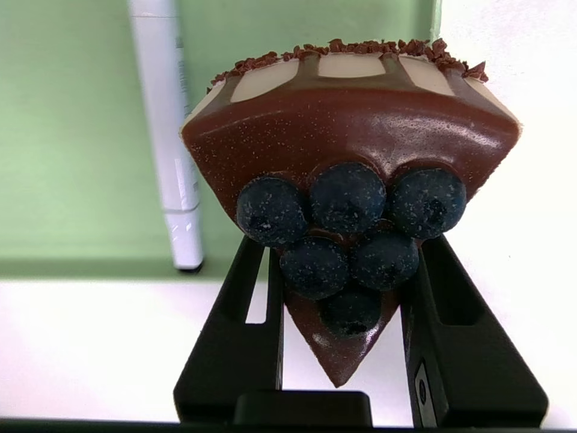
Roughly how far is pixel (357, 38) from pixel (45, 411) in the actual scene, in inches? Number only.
12.5

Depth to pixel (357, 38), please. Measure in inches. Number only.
6.5

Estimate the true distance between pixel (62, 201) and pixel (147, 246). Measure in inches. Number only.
2.0

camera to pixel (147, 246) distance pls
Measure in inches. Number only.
8.6

